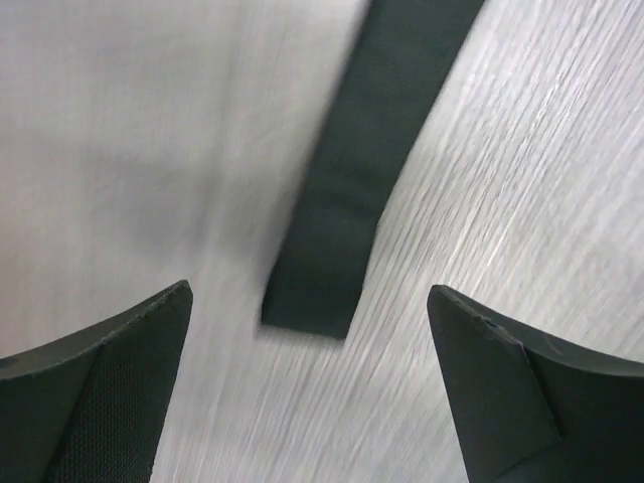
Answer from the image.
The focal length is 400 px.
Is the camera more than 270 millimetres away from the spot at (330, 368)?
no
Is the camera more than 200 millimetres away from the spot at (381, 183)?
no
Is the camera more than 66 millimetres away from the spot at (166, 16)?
yes
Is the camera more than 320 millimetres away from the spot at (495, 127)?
no
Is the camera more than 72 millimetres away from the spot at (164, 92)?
yes
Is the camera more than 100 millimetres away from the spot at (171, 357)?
yes
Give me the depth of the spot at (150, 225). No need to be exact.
163 millimetres
